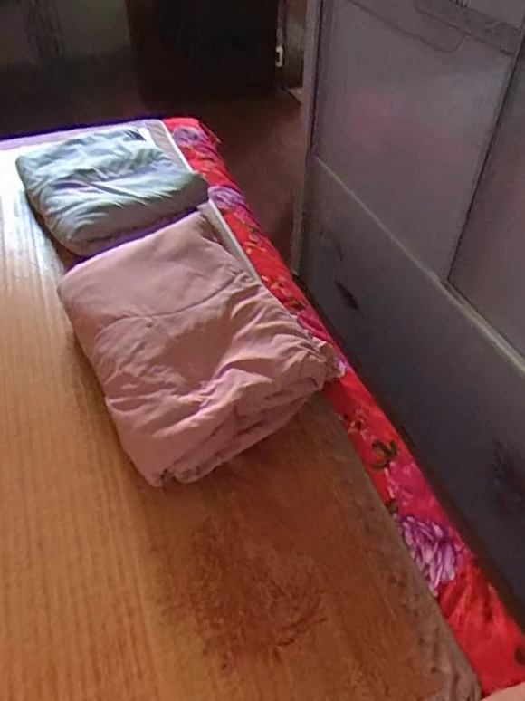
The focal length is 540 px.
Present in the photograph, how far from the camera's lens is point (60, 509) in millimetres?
812

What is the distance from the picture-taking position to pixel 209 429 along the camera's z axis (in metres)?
0.80

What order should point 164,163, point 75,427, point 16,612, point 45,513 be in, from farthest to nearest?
point 164,163 → point 75,427 → point 45,513 → point 16,612

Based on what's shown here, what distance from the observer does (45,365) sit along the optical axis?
3.195 feet

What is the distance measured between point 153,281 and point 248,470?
0.38 meters

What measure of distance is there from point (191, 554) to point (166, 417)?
0.20m

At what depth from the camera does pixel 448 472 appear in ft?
4.61

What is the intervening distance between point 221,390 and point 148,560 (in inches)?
10.43

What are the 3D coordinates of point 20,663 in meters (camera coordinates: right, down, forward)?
(-0.307, 0.396, 0.679)

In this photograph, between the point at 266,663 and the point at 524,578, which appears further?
the point at 524,578

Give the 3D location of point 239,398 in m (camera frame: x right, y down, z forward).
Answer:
(-0.035, 0.073, 0.808)

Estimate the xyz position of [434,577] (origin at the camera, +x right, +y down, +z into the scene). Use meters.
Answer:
(0.239, 0.314, 0.742)

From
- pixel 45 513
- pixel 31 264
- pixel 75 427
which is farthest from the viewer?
pixel 31 264

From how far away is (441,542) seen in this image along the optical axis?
776mm

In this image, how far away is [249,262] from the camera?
3.866 feet

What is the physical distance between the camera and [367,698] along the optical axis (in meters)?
0.65

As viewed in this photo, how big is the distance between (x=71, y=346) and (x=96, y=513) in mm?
329

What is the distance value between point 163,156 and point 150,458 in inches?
33.05

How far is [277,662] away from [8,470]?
1.641 feet

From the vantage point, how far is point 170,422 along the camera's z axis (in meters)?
0.80

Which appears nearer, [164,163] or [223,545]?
[223,545]

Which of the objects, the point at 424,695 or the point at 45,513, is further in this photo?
the point at 45,513

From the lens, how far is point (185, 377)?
866 mm
